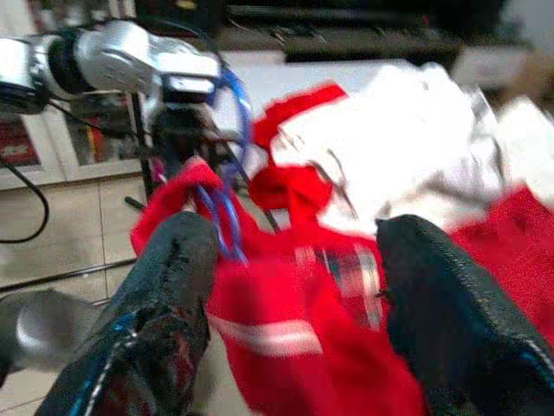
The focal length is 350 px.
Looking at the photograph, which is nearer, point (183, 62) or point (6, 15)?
point (183, 62)

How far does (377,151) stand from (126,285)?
0.477 meters

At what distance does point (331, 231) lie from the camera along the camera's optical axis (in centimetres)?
38.5

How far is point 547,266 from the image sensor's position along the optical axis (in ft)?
1.150

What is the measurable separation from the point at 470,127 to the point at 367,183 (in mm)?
170

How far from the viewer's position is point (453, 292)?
0.066m

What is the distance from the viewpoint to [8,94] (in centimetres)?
36.1

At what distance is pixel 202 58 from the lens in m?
0.312

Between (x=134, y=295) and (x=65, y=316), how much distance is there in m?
0.467

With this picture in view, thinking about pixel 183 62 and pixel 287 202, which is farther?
pixel 287 202

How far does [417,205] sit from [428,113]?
0.443ft

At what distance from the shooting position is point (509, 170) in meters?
0.475

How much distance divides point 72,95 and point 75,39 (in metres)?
0.064

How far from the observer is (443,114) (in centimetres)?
49.3

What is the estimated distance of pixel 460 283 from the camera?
0.066 metres

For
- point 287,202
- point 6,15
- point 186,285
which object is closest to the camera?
point 186,285

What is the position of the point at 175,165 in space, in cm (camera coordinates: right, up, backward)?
(-9.2, 3.6, -31.6)

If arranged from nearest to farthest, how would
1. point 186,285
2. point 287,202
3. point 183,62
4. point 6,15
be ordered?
point 186,285
point 183,62
point 287,202
point 6,15

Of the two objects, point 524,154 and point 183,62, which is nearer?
point 183,62

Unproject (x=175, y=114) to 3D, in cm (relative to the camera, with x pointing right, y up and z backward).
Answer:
(-9.1, 8.2, -31.2)

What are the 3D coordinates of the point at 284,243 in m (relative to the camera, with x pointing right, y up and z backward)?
(0.008, -0.039, -0.362)

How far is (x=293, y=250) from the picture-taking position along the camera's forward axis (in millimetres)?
360

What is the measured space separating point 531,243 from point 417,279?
1.278ft
